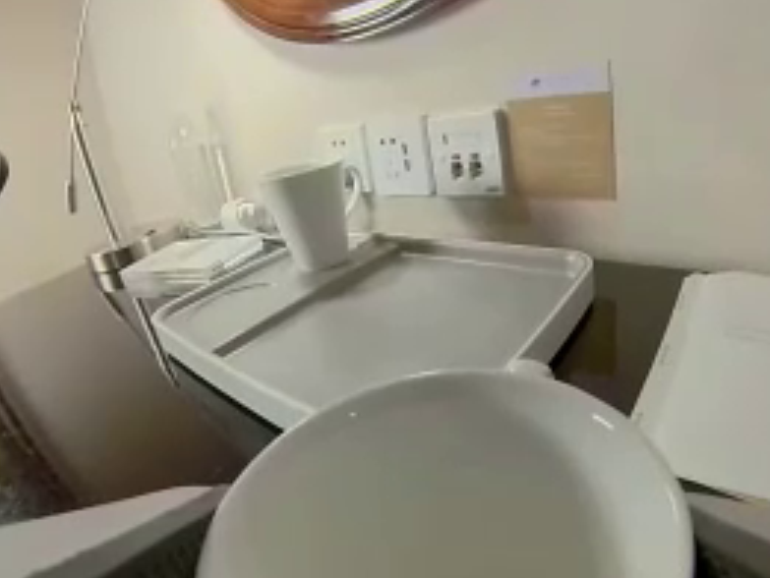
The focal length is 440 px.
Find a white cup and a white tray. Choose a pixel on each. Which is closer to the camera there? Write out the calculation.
White cup: at (308, 202), depth ≈ 37.6 cm
White tray: at (281, 337), depth ≈ 31.7 cm
Comparison: 31.7 < 37.6
Closer: white tray
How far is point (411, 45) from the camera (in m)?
0.442
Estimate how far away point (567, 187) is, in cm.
39.8
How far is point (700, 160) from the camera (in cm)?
32.0
